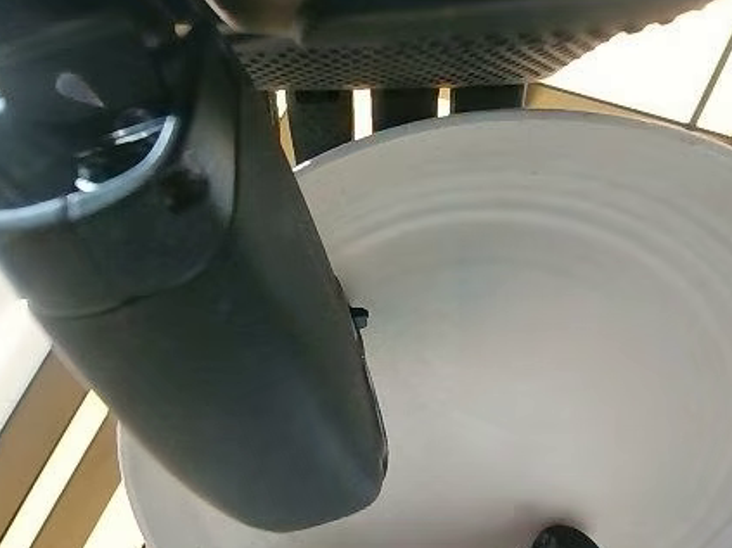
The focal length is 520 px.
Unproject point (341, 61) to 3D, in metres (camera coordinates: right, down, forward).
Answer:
(-0.003, -0.029, 0.072)

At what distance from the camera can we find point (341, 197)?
0.120 m

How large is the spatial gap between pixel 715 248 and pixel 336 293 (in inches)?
3.94

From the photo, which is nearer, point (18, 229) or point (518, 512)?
point (18, 229)

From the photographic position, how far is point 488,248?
137 mm

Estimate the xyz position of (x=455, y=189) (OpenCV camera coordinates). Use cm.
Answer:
(2.1, -2.0, 12.4)

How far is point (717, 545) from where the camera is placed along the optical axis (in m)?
0.153

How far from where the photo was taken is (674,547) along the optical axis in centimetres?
15.7

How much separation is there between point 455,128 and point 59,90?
0.076 meters

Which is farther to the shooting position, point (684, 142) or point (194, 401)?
point (684, 142)

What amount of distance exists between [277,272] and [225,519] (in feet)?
0.397

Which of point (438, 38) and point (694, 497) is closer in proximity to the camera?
point (438, 38)

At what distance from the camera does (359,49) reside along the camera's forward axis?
6.5cm

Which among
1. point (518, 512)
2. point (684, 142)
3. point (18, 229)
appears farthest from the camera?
point (518, 512)

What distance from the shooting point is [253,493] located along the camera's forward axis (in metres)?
0.078

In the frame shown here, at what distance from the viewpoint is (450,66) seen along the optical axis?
74mm

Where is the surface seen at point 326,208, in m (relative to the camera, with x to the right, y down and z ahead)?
(-0.009, -0.015, 0.121)

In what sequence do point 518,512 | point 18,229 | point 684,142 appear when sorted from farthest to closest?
point 518,512 > point 684,142 > point 18,229

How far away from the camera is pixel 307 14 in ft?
0.178

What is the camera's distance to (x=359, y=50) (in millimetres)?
66

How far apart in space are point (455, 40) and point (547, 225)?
78 mm

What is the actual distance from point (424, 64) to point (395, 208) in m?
0.056

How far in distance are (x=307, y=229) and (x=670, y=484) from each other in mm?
146
